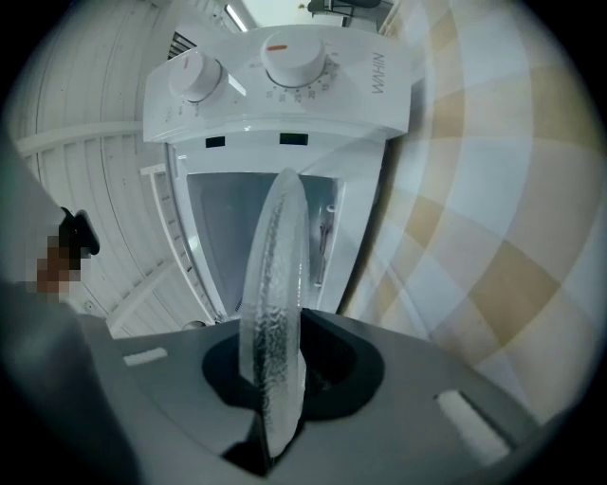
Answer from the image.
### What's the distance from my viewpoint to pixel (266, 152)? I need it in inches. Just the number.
4.6

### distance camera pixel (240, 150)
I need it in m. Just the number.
0.117

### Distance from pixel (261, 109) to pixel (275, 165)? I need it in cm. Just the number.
5.1

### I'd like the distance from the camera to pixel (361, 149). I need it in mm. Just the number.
109

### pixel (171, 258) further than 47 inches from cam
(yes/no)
yes

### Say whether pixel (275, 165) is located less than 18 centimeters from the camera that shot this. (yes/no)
yes

